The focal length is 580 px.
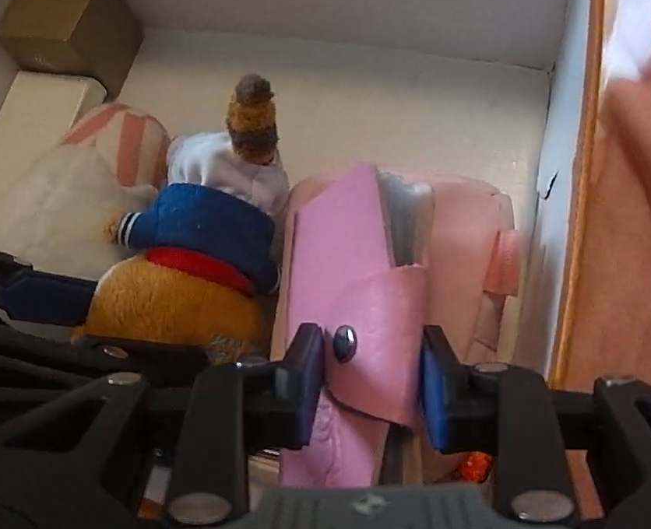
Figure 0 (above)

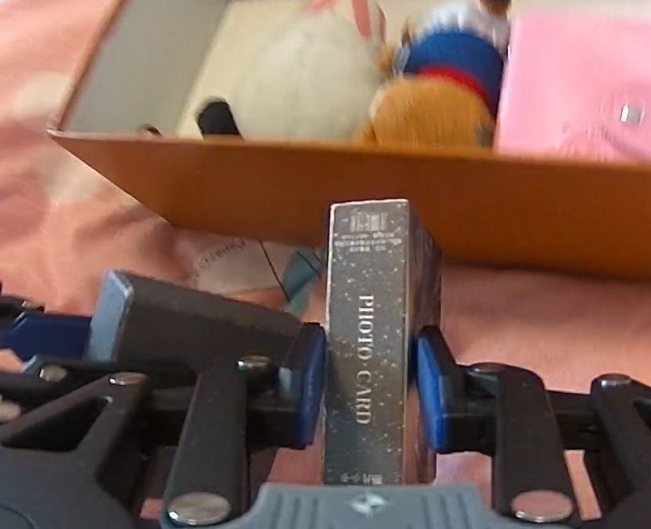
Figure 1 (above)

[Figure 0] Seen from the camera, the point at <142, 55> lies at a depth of thirty-one centimetres.
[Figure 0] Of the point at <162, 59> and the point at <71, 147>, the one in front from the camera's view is the point at <71, 147>.
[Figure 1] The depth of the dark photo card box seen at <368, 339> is thirteen centimetres.
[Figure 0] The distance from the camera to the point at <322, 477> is thirteen centimetres.
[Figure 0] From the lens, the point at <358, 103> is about twenty-eight centimetres away.
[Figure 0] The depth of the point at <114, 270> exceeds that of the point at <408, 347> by eight centimetres.
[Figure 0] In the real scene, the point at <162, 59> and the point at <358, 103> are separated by twelve centimetres, point to point.
